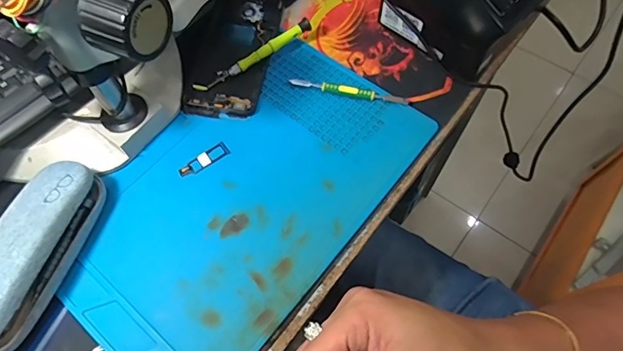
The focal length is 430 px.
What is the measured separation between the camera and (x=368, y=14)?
0.485m

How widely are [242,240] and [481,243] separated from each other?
0.880 meters

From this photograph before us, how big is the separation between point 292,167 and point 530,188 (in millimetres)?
994

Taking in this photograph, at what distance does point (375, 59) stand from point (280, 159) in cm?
15.6

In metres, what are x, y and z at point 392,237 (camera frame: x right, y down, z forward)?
(0.098, 0.075, 0.526)

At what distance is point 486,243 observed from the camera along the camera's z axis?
1.094 m

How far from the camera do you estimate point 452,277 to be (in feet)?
1.643

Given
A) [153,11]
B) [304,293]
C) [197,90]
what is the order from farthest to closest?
[197,90] → [304,293] → [153,11]

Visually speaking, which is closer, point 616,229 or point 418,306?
point 418,306

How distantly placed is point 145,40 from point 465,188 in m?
1.103

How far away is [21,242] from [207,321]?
0.504 feet

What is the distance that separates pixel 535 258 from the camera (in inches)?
41.59

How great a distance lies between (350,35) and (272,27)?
0.286 ft

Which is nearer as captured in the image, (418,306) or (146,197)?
(418,306)

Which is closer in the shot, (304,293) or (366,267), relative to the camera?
(304,293)

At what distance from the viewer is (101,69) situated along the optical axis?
34.4 cm

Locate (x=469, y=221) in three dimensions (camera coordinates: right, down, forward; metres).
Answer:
(0.409, 0.119, 1.126)

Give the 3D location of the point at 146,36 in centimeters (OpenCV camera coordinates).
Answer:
(-11.2, -9.4, 28.6)

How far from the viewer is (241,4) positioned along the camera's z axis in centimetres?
48.6

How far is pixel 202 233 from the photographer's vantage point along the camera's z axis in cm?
37.5

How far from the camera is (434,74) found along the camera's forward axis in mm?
445

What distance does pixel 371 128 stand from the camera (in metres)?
0.421

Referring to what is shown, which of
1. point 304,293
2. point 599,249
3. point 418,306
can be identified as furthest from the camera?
point 599,249
